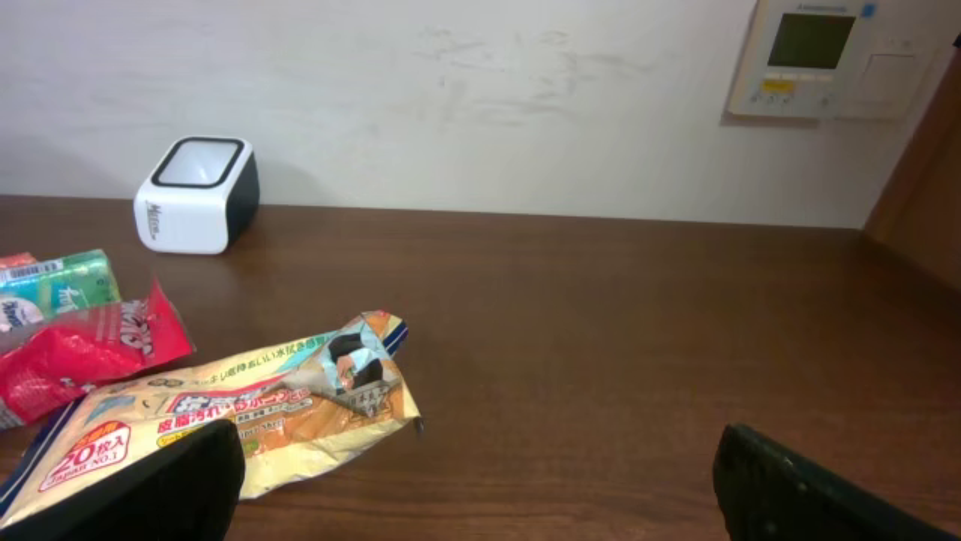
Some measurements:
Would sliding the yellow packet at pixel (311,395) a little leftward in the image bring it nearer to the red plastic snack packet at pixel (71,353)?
yes
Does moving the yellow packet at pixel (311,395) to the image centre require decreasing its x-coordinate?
no
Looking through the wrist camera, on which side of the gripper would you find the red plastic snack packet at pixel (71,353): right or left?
left
